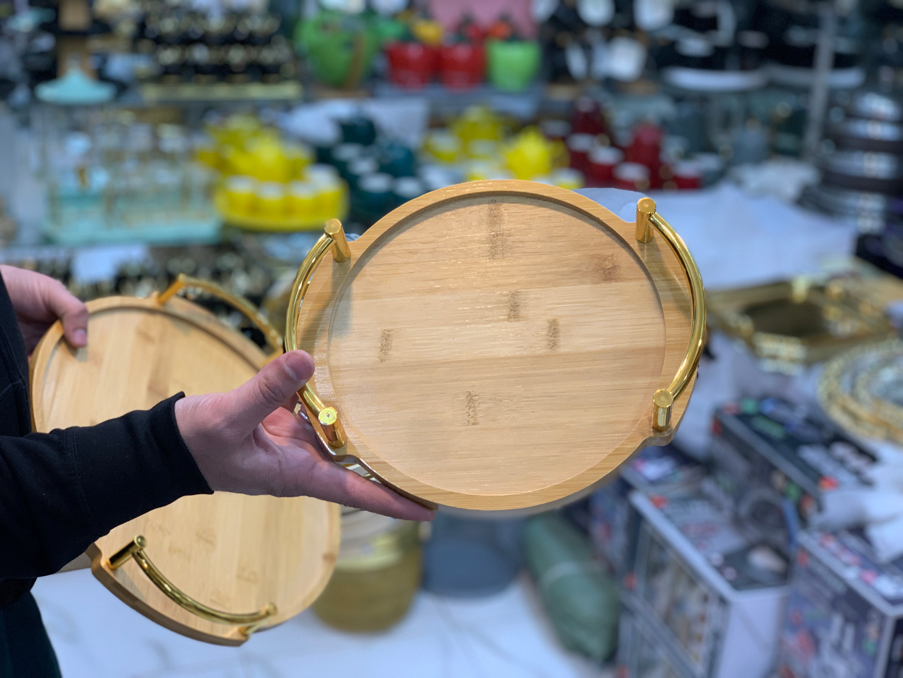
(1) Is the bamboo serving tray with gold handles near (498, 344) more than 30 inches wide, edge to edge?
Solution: Nope.
